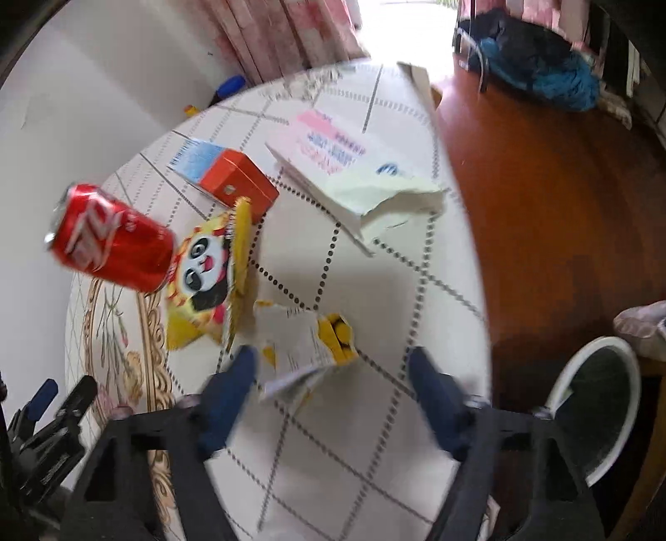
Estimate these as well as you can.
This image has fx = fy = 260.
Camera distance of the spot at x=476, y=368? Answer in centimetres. About 11.3 centimetres.
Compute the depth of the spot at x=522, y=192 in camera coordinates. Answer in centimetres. About 52.3 centimetres.
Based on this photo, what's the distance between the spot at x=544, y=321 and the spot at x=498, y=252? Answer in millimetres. About 204 millimetres.
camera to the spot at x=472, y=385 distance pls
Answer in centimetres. About 11.1 centimetres.
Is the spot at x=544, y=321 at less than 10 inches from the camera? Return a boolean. False
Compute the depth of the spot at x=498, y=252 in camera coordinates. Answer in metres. About 0.513 metres.
